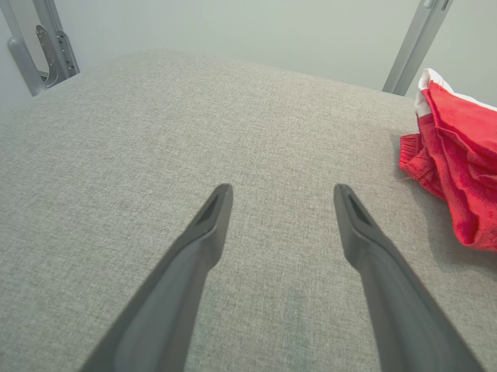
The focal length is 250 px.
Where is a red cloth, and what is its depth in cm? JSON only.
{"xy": [476, 159], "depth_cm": 16.9}
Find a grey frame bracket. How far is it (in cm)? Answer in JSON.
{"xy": [405, 67], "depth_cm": 66.2}
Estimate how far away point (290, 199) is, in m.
0.196
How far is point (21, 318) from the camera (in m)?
0.123
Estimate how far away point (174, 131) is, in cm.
23.8
